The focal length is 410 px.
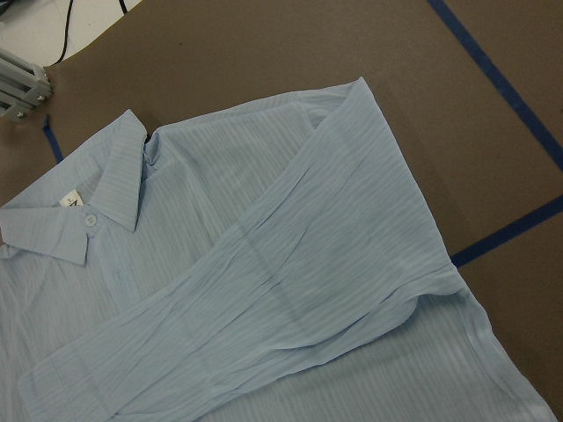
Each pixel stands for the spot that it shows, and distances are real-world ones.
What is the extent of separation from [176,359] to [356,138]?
9.93 inches

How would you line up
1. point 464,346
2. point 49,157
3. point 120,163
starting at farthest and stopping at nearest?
point 49,157
point 120,163
point 464,346

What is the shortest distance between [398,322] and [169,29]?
368mm

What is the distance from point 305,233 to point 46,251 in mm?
288

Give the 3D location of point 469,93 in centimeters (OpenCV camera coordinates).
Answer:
(14.9, -9.3, 32.5)

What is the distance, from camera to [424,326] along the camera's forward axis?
1.002 feet

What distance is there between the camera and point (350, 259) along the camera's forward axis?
12.92 inches

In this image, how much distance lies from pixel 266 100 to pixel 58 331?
0.315 metres

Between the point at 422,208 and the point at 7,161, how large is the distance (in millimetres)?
468

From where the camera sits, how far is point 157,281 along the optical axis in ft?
1.276

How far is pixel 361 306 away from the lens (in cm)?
31.8

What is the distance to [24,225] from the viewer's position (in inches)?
17.78

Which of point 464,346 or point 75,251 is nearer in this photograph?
point 464,346

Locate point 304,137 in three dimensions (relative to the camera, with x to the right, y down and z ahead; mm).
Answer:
(20, -64, 362)

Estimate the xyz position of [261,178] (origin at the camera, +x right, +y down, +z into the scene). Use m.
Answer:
(-0.019, -0.029, 0.371)

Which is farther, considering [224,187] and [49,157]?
[49,157]

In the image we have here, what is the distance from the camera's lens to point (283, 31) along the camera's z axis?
38.8 centimetres

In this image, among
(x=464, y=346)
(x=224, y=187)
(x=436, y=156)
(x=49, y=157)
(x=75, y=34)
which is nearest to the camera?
(x=464, y=346)

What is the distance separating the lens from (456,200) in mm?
316

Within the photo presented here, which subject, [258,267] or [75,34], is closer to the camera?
[258,267]

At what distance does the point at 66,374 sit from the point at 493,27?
1.643 ft

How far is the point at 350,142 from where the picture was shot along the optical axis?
342 mm

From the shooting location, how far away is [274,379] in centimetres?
33.4
